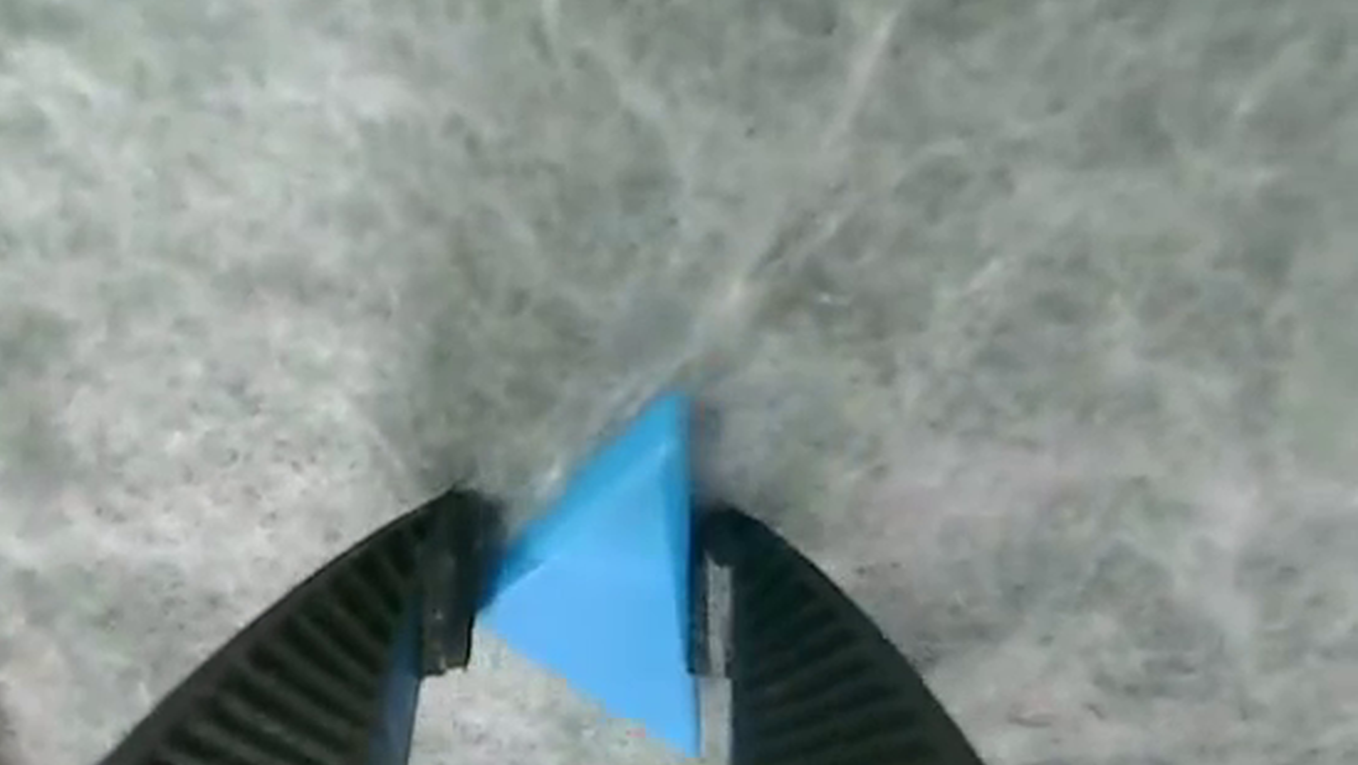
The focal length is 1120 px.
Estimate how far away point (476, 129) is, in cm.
10.0
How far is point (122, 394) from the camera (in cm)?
11.6
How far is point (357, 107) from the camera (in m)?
0.099
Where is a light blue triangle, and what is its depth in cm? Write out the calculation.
Position in the image: (607, 570)
Edges: (498, 574), (701, 574)
Size in pixels = 701 - 498 = 203 px
True size ≈ 2.2 cm
Distance from the camera = focal length · true size / size in pixels = 1120 · 2.2 / 203 = 12.1 cm
